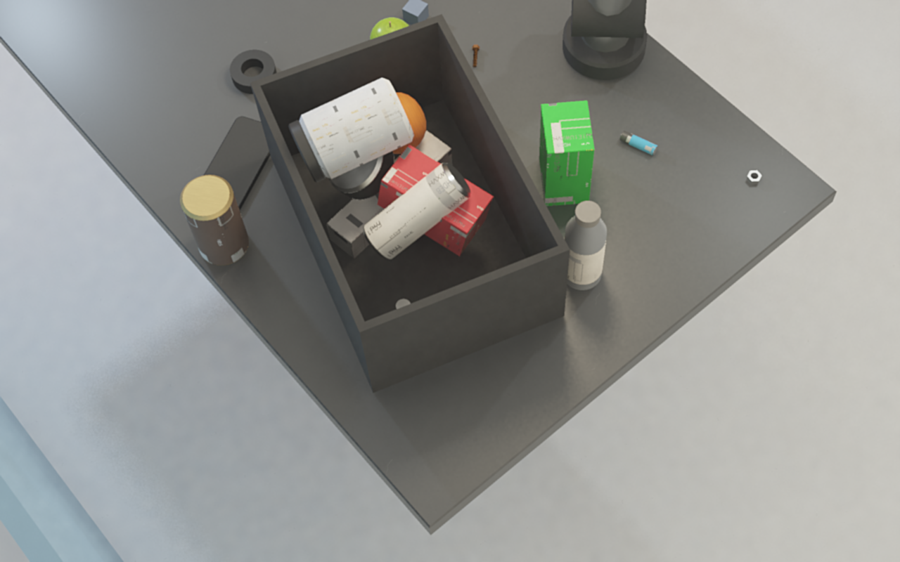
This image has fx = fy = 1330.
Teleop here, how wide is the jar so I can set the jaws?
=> 0.08 m.
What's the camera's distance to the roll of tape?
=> 1.87 m.
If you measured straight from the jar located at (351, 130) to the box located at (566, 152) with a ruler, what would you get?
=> 0.27 m.
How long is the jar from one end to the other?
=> 0.13 m.
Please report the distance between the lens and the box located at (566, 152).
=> 1.65 m.
